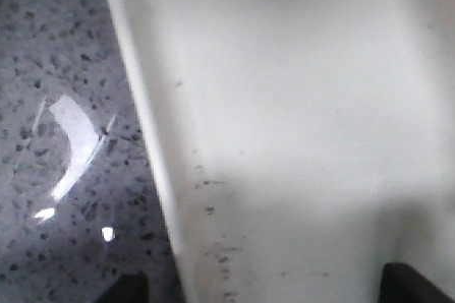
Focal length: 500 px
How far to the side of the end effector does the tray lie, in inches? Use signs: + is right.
0.2
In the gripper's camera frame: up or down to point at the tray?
up
